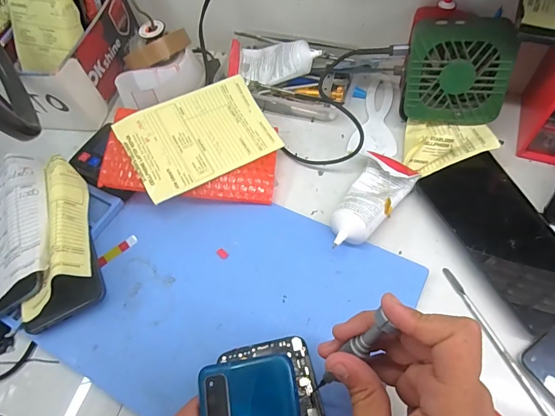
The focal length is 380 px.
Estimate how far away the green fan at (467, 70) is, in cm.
39.7
